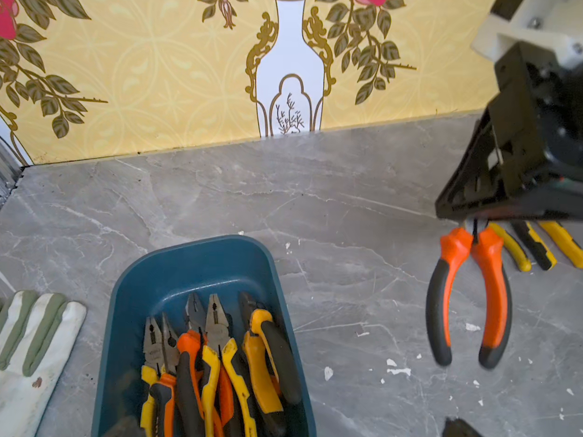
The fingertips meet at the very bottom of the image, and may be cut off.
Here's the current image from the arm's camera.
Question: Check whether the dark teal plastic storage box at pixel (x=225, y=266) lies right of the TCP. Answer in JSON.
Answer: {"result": false}

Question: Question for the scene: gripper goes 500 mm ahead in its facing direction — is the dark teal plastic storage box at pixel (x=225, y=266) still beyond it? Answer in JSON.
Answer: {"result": false}

